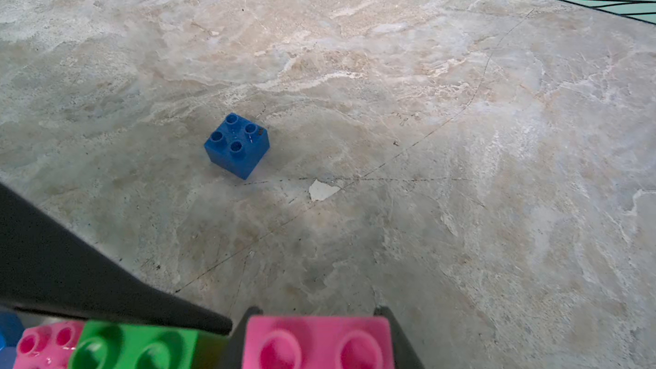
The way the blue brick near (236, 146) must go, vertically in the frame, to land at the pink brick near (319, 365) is down.
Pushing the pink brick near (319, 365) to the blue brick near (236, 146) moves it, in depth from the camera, farther
